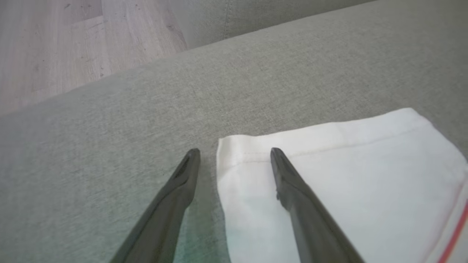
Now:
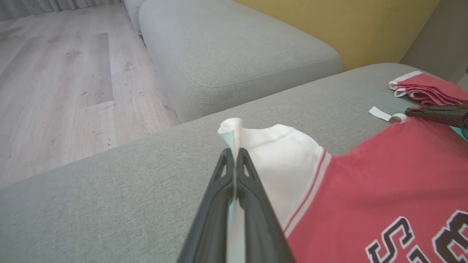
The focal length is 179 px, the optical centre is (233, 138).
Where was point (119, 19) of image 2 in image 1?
out of view
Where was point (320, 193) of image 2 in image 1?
out of view
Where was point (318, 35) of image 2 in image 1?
out of view
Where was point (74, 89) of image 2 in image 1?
[55, 0]
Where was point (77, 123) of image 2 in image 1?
[62, 46]
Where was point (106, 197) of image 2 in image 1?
[50, 195]
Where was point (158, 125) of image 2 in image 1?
[161, 52]
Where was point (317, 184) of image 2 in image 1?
out of view
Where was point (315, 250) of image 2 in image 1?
out of view
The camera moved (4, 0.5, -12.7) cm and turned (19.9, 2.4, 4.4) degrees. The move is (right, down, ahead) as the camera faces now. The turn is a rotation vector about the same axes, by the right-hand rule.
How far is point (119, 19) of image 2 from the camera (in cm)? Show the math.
In image 1: out of view, so can't triangulate
Depth by eye: about 187.6 cm
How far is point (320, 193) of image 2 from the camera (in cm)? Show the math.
In image 1: out of view, so can't triangulate
Depth by eye: about 18.5 cm
